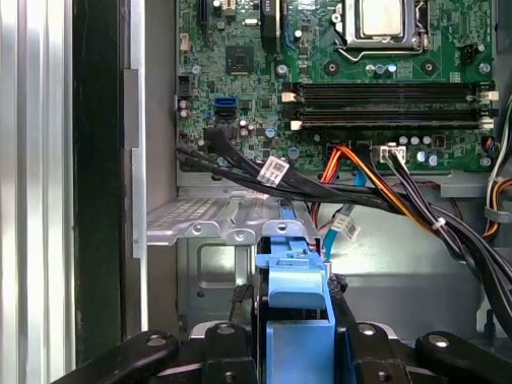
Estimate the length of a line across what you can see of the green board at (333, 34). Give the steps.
Actual span ≈ 24.3 cm
Edges: (179, 34), (492, 34)
Apparent span = 492 − 179 = 313 px
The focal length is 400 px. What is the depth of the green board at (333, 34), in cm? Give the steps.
Depth = focal length × actual span ÷ apparent span = 400 × 24.3 ÷ 313 = 31.1 cm
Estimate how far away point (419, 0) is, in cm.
30.7
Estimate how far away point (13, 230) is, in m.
0.333
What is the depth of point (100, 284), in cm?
15.5
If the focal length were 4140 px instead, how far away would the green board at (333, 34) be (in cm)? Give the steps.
Depth = focal length × actual span ÷ apparent span = 4140 × 24.3 ÷ 313 = 321.4 cm
